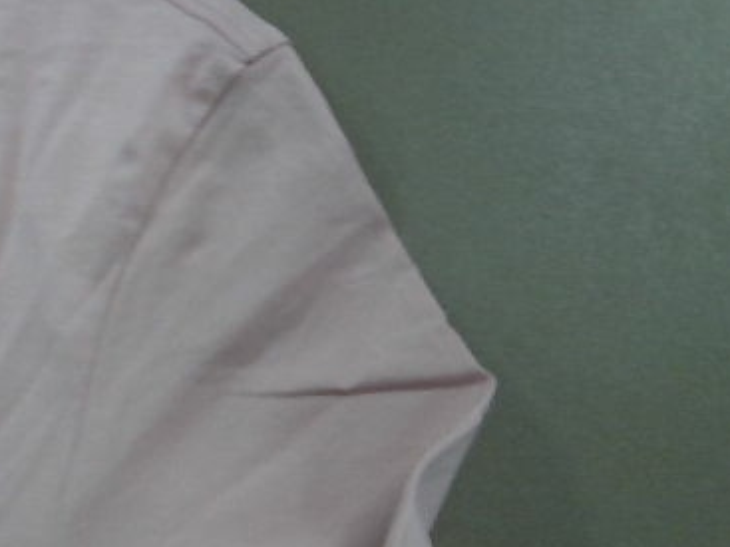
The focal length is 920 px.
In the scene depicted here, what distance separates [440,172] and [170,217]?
0.242 feet

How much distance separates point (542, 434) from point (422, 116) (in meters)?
0.088

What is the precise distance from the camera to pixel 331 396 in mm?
235

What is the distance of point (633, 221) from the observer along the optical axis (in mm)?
241

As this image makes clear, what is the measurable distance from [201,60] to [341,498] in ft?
0.409

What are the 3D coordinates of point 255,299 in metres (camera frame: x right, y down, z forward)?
(-0.029, 0.007, 0.241)

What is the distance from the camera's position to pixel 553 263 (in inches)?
9.43

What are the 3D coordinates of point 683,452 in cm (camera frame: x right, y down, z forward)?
(7.5, 4.2, 22.9)

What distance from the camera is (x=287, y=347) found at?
0.780 feet

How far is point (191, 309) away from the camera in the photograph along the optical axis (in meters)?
0.240

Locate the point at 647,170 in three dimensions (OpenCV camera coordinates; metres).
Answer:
(0.072, -0.027, 0.243)

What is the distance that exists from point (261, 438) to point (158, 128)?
9.0cm

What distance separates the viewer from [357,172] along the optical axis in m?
0.247

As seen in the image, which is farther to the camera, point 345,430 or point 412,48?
point 412,48

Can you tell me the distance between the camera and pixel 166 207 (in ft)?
0.809

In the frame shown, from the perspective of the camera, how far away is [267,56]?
254 mm

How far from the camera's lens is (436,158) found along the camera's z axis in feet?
0.809

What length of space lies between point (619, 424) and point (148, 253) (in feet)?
0.418
